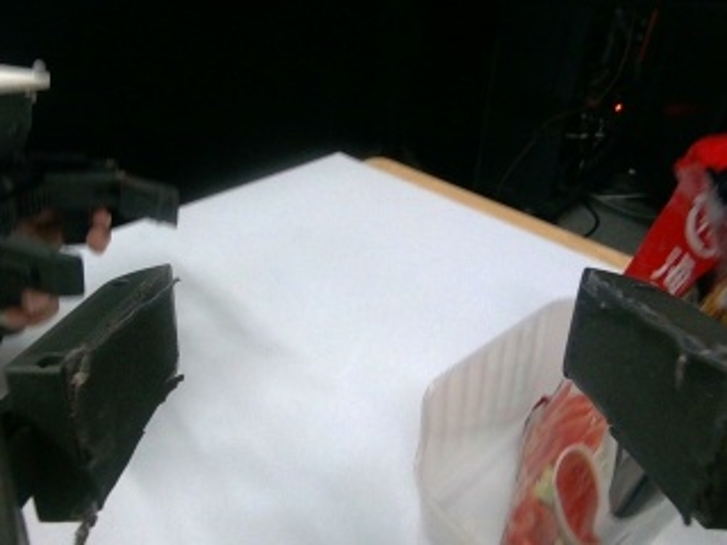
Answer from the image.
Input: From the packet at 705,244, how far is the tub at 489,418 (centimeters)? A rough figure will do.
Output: 14cm
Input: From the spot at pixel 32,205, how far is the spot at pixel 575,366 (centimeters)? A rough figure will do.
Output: 29cm
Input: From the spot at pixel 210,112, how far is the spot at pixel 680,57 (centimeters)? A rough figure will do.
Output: 180cm
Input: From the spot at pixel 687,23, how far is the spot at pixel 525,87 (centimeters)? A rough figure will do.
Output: 77cm
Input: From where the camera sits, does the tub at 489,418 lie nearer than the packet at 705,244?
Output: no
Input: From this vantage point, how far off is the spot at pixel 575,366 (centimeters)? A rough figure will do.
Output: 10cm
